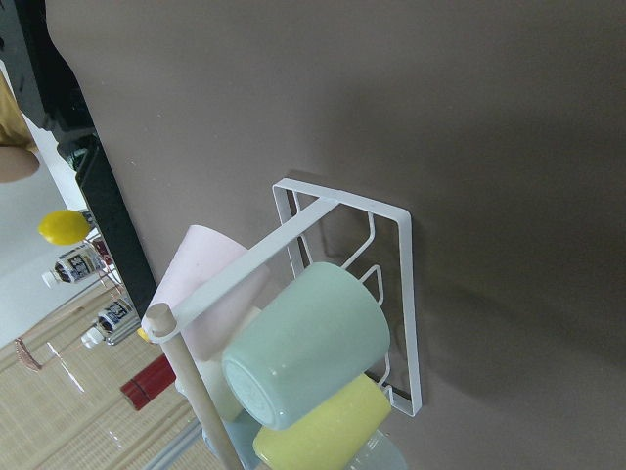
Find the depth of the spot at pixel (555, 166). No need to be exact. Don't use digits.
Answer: two hundred forty millimetres
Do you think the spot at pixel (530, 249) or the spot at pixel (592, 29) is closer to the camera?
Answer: the spot at pixel (592, 29)
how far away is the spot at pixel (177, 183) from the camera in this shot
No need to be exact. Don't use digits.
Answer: five hundred forty-three millimetres
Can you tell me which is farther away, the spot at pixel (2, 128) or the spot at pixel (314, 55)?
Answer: the spot at pixel (2, 128)
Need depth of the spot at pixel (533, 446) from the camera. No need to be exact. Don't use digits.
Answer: three hundred sixty-six millimetres
